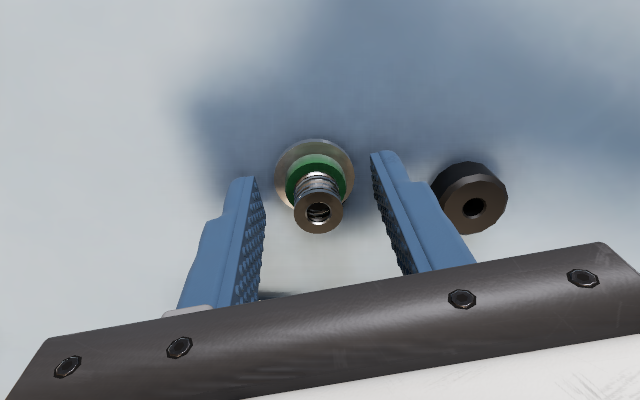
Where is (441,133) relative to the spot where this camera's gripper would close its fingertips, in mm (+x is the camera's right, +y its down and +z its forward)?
(52, -22, 2)

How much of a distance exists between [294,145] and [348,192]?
0.031 m

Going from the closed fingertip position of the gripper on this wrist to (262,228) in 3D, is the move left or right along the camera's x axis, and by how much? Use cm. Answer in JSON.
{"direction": "left", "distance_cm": 2.1}

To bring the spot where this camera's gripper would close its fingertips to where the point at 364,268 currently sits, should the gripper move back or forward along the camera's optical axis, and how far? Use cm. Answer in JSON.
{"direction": "forward", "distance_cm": 3.6}

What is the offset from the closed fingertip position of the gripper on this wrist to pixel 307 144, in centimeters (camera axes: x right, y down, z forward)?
(-0.3, -1.6, -0.3)

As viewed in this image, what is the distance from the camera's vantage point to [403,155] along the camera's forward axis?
17.0 centimetres

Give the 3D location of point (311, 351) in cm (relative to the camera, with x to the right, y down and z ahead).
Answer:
(-0.1, 2.5, 6.6)

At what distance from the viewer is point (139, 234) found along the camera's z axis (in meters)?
0.182

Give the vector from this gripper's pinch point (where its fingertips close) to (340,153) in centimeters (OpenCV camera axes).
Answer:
(1.0, -1.3, 0.0)

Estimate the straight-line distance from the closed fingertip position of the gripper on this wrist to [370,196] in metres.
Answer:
0.029

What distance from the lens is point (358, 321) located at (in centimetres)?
6.9

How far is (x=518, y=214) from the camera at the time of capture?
0.189 meters

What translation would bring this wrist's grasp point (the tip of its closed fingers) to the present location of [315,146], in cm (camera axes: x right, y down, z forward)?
(0.0, -1.6, -0.3)

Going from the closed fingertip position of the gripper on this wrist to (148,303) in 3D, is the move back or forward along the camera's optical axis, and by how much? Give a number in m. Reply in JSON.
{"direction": "forward", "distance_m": 0.039}

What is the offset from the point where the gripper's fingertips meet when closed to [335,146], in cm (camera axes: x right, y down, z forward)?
(0.8, -1.6, -0.2)

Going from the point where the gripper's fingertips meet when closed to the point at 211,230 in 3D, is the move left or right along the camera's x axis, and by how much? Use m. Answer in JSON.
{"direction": "left", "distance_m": 0.033}

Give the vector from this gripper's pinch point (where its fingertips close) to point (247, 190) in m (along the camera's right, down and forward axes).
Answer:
(-0.025, 0.002, -0.015)

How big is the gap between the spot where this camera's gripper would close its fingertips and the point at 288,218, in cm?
2.7

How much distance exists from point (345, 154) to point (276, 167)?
0.094ft
